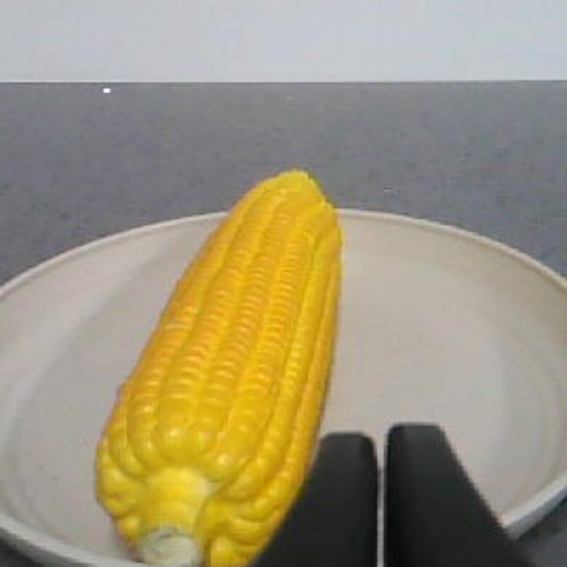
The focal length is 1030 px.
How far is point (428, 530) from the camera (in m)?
0.091
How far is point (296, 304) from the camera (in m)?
0.288
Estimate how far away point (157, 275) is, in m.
0.362
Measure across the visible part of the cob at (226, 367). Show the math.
True size ≈ 4.8 cm
Endpoints: (154, 331), (320, 414)
Apparent size = √((320 − 154)² + (414 − 331)²) = 186 px
